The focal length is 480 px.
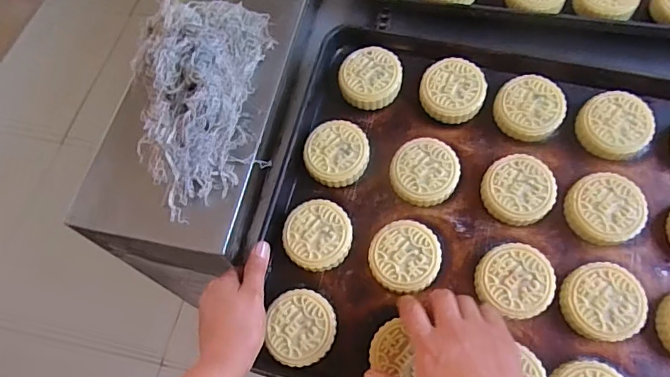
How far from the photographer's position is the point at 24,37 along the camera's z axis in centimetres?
183.9

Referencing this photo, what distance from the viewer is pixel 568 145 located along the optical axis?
528mm

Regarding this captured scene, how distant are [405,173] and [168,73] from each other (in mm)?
263

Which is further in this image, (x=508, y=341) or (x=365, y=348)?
(x=365, y=348)

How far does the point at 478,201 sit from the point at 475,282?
0.090 meters

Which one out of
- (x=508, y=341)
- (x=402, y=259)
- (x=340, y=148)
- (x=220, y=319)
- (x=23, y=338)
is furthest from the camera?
(x=23, y=338)

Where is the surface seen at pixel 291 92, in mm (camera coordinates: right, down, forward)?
(-55, -122, 609)

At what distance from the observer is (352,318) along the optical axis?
483mm

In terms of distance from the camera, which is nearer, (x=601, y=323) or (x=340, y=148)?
(x=601, y=323)

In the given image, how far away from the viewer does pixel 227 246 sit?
0.482 m

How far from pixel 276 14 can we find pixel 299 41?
0.143ft

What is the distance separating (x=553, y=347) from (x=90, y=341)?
164.4 centimetres

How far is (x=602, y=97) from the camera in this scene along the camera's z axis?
20.12 inches

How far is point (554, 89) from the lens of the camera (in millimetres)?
524

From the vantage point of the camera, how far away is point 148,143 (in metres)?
0.473

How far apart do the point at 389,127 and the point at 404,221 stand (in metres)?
0.123

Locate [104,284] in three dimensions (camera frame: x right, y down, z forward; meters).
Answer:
(-0.812, 0.338, 1.690)

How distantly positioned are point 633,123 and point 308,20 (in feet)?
1.334

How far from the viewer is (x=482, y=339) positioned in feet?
1.211

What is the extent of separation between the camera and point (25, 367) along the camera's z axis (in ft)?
5.024

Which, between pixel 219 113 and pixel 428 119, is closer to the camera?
pixel 219 113

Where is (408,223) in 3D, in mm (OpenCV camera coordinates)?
(75, 36, 489)

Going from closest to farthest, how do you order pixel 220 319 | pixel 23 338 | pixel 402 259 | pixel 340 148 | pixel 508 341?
1. pixel 508 341
2. pixel 220 319
3. pixel 402 259
4. pixel 340 148
5. pixel 23 338
